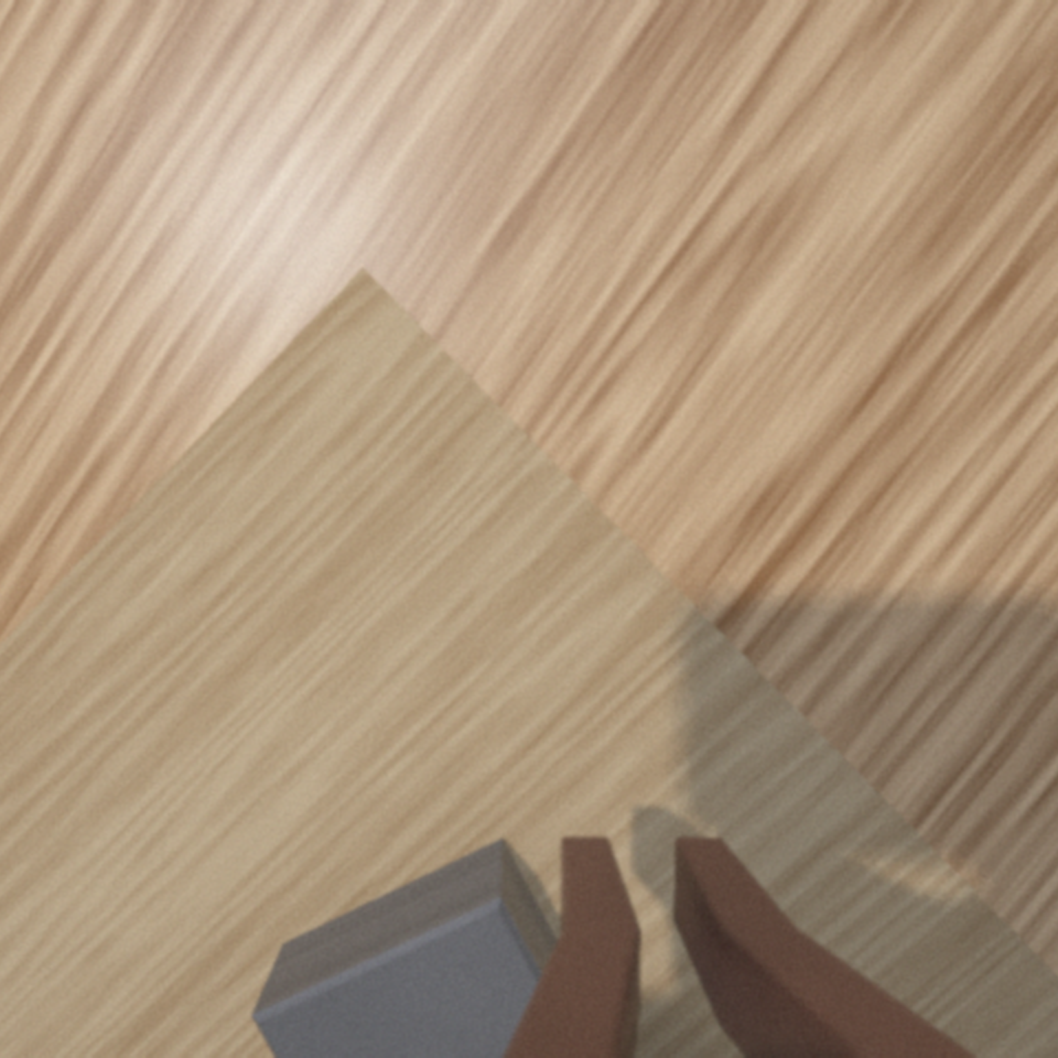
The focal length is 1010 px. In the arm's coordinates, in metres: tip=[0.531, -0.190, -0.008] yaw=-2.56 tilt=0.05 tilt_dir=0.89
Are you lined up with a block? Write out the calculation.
Block: pixel (413, 968)
Going straight down, the gripper lands at: (605, 752)
Gap right in the image ≈ -0.034 m
Gap up in the image ≈ -0.029 m
Image right, in the arm's axes = (cos(yaw), sin(yaw)) = (cos(-2.56), sin(-2.56)) = (-0.836, -0.549)
Image up, in the arm's axes = (-sin(yaw), cos(yaw)) = (0.549, -0.836)
Move = gap right × image right + gap up × image up = -0.034 × (-0.836, -0.549) + (-0.029) × (0.549, -0.836) = (0.013, 0.043) m
Goal = tip + move = (0.531, -0.190) + (0.013, 0.043) = (0.544, -0.147) m
Distance to move = √(0.013² + 0.043²) = 0.045 m
Lined up (within 0.02 m)? 0.045 ≥ 0.02, so no
